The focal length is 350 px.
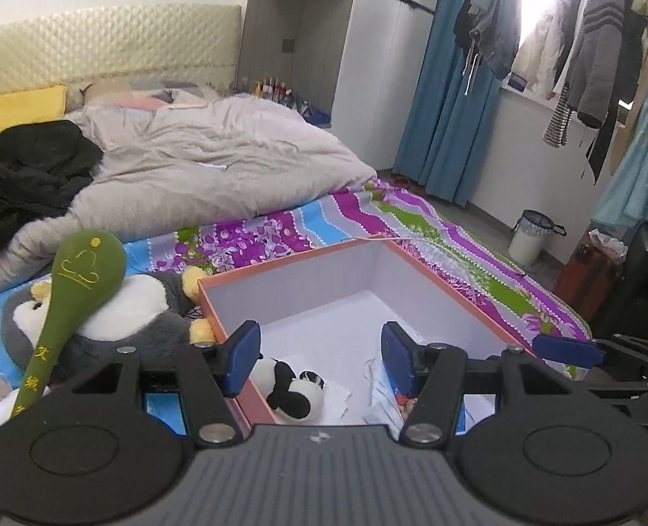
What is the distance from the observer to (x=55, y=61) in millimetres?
1109

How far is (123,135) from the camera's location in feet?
2.886

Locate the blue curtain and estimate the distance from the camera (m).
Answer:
(454, 108), 2.033 m

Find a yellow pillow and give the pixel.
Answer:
(8, 112)

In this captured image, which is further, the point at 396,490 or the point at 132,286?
the point at 132,286

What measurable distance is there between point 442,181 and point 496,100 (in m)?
0.689

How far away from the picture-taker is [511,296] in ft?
2.224

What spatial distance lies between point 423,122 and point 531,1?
4.129 feet

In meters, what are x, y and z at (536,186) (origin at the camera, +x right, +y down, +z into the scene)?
(1.398, -0.490, 1.965)

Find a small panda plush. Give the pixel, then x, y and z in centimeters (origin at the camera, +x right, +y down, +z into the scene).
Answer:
(292, 391), at (-3.5, 14.5, 37.6)

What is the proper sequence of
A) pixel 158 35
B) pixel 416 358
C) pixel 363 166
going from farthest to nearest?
1. pixel 158 35
2. pixel 363 166
3. pixel 416 358

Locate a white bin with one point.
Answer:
(528,237)

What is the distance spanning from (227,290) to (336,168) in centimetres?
63.9

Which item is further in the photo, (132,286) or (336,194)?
(336,194)

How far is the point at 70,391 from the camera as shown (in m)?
0.063

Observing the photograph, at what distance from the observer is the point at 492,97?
1.875 metres

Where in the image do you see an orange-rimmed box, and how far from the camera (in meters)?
(303, 291), 0.540 meters

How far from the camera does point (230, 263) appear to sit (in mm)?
614

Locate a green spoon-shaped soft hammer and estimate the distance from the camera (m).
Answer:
(76, 281), 0.339 m

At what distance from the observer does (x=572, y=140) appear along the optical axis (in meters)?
1.647

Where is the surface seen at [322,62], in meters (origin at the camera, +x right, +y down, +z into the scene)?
(-0.009, -1.175, 1.824)

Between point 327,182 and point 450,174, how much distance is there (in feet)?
5.454

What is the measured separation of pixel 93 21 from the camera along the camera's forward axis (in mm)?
1122
